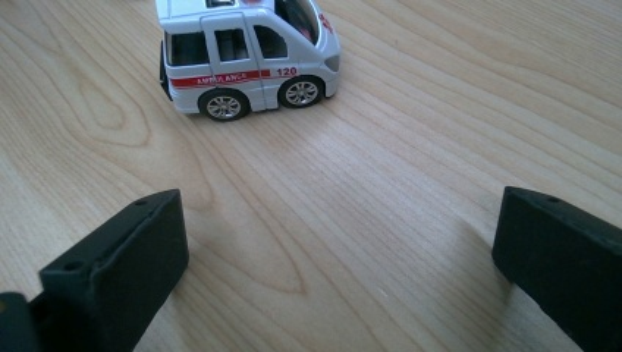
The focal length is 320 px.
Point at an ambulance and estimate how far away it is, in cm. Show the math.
Pixel: (245, 55)
Edges: (160, 60), (339, 60)
Size in pixels = 339 - 160 = 179 px
Actual size: about 6.0 cm
Distance from the camera = focal length * actual size / size in pixels = 320 * 6.0 / 179 = 10.7 cm
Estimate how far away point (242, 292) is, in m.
0.09
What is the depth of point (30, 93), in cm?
12.7
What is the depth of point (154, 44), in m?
0.14
